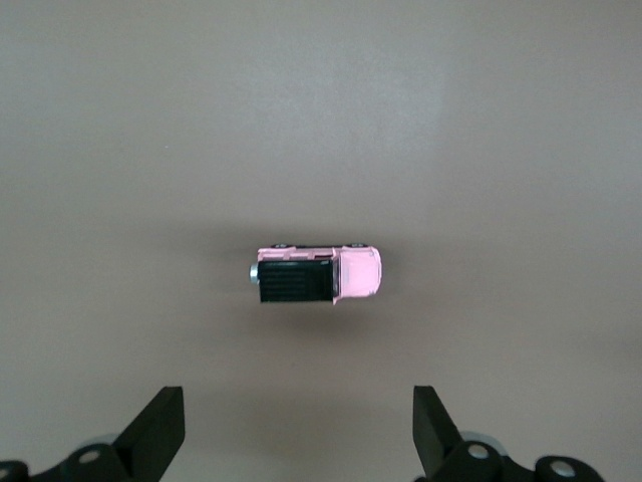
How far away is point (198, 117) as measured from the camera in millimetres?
388

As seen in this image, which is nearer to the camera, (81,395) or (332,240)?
(332,240)

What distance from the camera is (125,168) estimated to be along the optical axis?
0.398 meters

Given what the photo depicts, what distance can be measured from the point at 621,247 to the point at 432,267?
0.204 m

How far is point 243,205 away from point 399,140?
6.84 inches

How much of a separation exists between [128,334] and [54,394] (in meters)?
0.121

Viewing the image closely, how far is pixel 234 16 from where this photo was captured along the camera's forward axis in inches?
14.53

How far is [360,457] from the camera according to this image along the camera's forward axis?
0.467m

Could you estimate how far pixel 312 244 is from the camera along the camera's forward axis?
1.361ft

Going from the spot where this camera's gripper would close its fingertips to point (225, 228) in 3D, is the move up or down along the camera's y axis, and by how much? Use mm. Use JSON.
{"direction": "up", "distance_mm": 80}

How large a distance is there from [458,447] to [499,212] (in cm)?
34.8

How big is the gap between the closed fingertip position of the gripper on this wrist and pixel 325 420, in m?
0.326

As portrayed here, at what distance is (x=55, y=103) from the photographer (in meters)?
0.385

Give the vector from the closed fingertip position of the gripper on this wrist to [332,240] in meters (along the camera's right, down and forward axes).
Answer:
(0.019, -0.067, 0.250)

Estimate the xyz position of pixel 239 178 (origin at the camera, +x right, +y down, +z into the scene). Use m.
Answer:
(-0.087, -0.069, 0.401)

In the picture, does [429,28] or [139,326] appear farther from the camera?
[139,326]

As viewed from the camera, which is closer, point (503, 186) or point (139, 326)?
point (503, 186)

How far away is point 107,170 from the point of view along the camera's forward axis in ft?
1.308

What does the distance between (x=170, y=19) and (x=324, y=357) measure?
0.381 meters

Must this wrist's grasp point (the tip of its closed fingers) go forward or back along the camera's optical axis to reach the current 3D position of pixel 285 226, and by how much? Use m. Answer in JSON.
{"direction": "forward", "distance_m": 0.247}

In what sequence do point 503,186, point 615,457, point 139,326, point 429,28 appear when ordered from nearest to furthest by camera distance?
1. point 429,28
2. point 503,186
3. point 139,326
4. point 615,457

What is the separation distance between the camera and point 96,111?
1.269 feet

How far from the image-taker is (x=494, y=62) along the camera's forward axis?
1.237 feet

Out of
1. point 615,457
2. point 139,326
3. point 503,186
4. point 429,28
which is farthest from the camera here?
point 615,457

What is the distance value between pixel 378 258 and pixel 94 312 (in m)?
0.319

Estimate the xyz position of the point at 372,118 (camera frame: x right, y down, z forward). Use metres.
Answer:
(0.048, -0.126, 0.388)

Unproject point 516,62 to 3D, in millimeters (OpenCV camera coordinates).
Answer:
(188, -179, 377)
